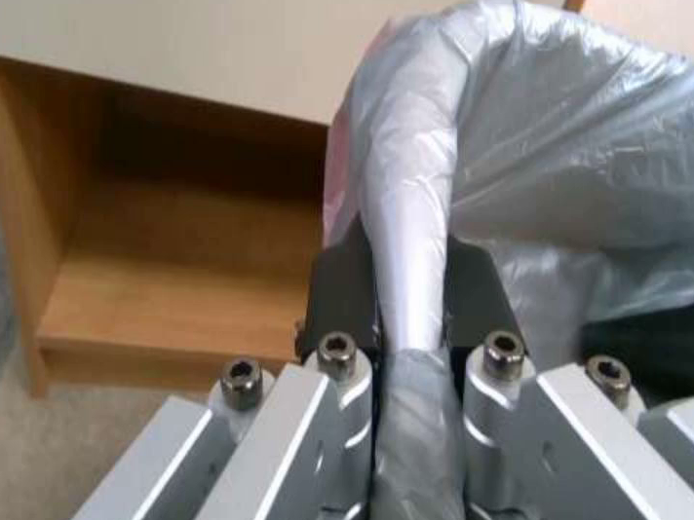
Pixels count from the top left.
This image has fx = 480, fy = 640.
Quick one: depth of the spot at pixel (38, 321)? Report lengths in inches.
16.7
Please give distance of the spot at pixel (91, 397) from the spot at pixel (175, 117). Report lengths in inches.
11.9
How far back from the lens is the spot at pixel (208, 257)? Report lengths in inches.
20.9
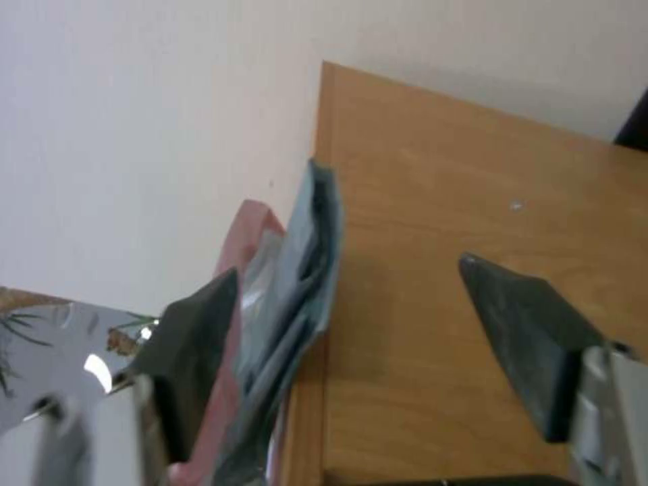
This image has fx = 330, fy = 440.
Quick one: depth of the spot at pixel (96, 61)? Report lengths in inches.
15.7
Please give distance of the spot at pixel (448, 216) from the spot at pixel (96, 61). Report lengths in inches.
17.0
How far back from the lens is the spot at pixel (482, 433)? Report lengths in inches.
5.5
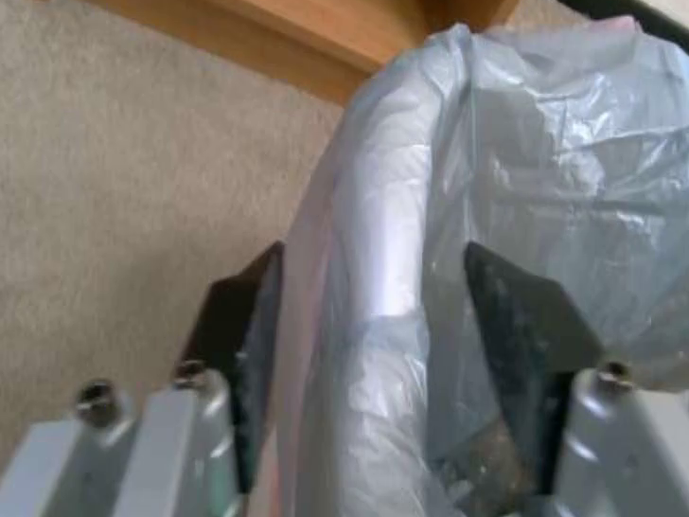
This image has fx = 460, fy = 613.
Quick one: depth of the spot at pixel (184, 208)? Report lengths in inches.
15.1
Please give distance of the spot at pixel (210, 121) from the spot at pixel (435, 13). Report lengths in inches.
9.9
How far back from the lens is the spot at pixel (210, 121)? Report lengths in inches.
16.6
